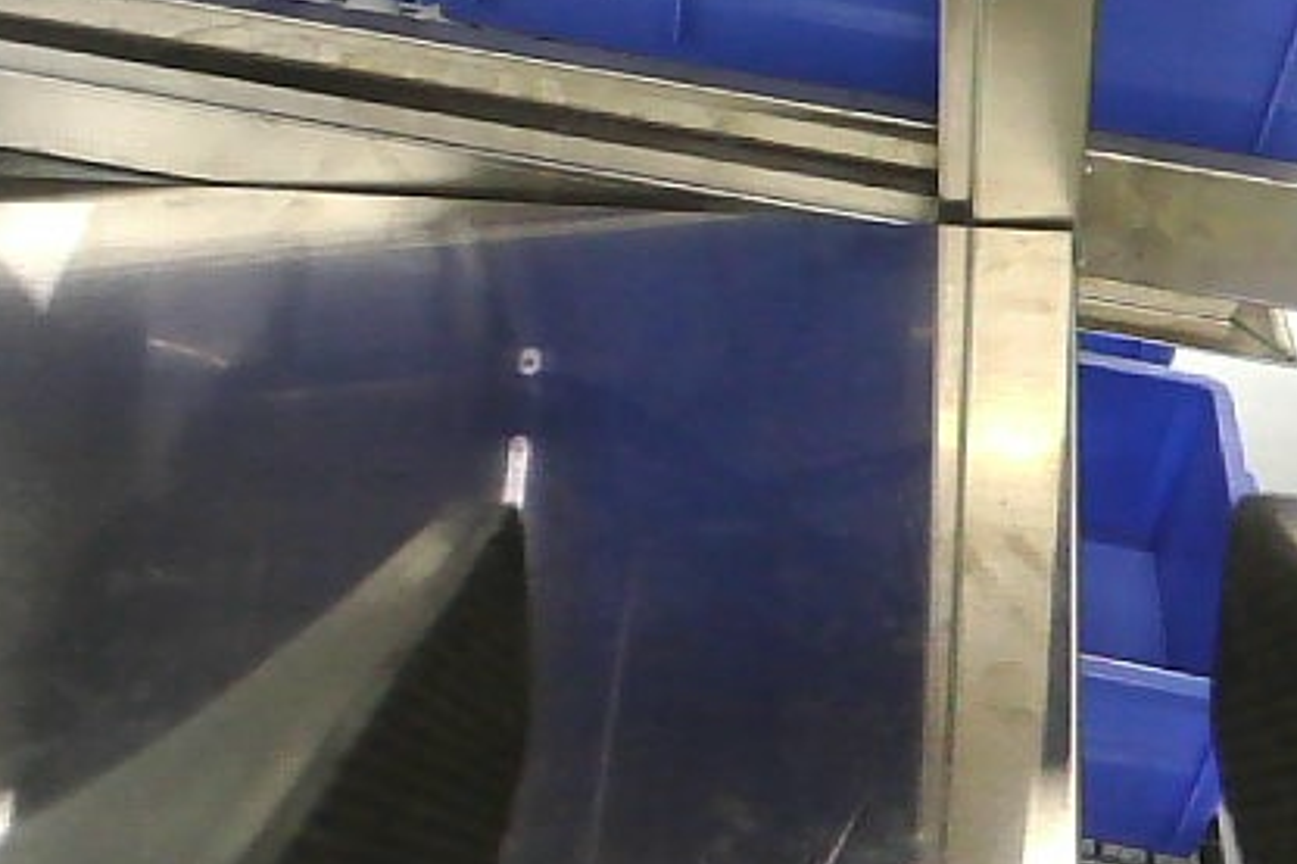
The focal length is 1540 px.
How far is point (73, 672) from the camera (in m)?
0.457
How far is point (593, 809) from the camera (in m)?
0.416
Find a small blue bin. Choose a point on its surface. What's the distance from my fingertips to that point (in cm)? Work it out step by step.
Where the fingertips would meet: at (872, 613), depth ≈ 12.0 cm
Small blue bin: at (1167, 478), depth ≈ 138.5 cm
Forward = object depth − fingertip depth = 138.5 − 12.0 = 126.5 cm
Right of the fingertips ≈ 26.5 cm
Down from the fingertips ≈ 19.5 cm
Total distance = √(forward² + right² + down²) = √(126.5² + 26.5² + 19.5²) = 130.7 cm
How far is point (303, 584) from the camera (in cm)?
48.9
